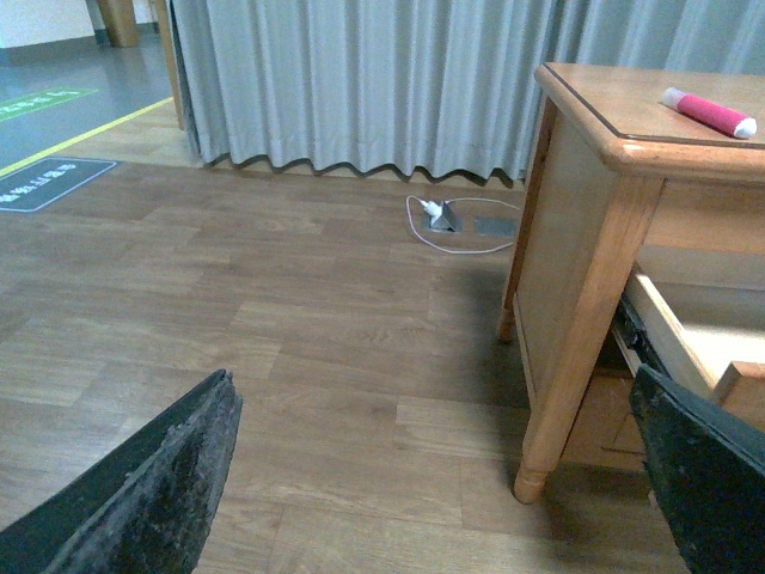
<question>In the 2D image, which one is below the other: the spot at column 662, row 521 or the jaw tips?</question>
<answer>the spot at column 662, row 521</answer>
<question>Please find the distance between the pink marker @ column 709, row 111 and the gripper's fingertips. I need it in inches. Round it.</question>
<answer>17in</answer>
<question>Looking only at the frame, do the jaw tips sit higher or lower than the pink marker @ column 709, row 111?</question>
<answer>lower</answer>
